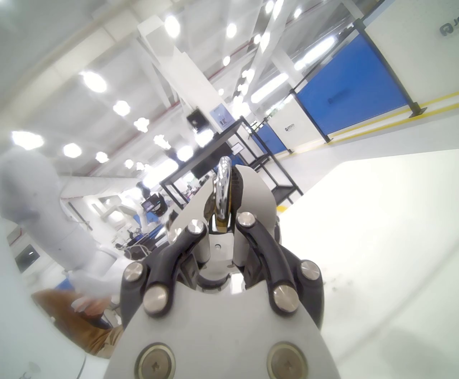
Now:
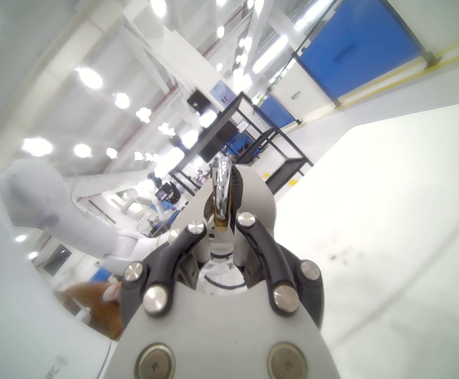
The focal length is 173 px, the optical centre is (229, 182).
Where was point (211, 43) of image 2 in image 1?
[216, 70]
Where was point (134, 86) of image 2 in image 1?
[137, 96]
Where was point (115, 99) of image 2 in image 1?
[115, 106]
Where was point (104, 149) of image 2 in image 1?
[95, 152]
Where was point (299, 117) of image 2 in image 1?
[291, 147]
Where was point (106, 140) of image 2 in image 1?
[98, 144]
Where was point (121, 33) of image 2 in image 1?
[132, 45]
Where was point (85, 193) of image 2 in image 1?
[66, 195]
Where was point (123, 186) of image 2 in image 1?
[108, 192]
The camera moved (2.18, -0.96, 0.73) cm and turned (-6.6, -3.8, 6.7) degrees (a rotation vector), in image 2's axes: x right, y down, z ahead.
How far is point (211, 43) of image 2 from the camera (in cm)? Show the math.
Same point in image 1: (216, 70)
Lens distortion: too large to triangulate
Estimated depth: about 374.9 cm
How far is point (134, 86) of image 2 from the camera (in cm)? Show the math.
Same point in image 1: (137, 96)
Lens distortion: small
Without the rotation = (137, 96) rotated by (6.6, 3.8, -6.7) degrees = (135, 85)
Disparity in x = 135 - 134 = 1 px, too small to triangulate
Estimated depth: about 334.1 cm
